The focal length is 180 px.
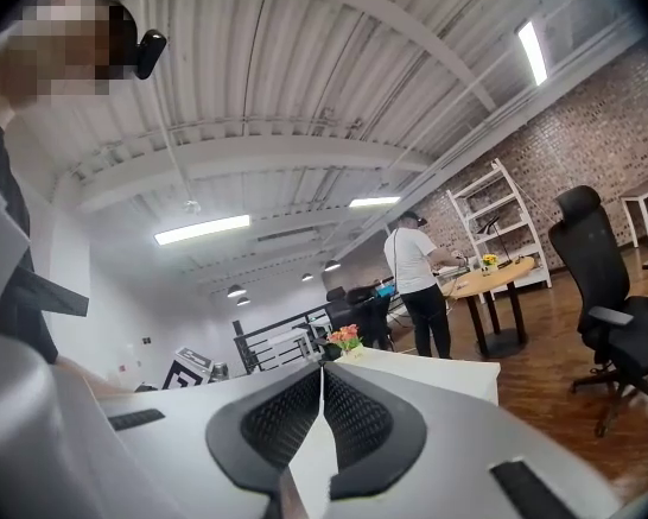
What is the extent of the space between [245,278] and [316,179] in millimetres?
3657

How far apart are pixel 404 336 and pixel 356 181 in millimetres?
3017

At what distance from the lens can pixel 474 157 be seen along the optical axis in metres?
2.607

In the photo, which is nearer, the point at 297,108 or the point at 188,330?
the point at 297,108

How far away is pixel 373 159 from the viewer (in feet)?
7.838

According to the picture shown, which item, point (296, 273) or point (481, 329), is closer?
point (481, 329)

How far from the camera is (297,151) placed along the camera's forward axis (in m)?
1.882

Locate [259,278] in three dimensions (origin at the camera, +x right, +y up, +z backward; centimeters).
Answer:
(-191.8, -55.5, -512.5)

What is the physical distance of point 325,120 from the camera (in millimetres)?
1883

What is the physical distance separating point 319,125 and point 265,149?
755mm

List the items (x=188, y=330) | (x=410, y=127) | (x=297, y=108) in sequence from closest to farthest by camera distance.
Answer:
1. (x=297, y=108)
2. (x=410, y=127)
3. (x=188, y=330)

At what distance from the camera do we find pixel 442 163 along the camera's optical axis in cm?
299.1

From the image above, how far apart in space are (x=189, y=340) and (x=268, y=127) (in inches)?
210.22

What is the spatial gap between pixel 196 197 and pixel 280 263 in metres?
3.194

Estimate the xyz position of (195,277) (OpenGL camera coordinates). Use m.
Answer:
(-3.524, -0.460, -4.287)

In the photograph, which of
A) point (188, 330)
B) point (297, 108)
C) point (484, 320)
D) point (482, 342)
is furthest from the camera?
point (188, 330)

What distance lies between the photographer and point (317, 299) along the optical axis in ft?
16.376

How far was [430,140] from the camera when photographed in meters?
2.770

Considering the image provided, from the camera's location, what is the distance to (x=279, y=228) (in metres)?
3.523

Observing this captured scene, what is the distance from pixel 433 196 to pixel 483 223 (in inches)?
50.59

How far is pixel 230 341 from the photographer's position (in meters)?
4.636

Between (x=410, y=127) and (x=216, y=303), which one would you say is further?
(x=216, y=303)

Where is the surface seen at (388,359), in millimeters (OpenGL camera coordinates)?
(302, -462, -740)
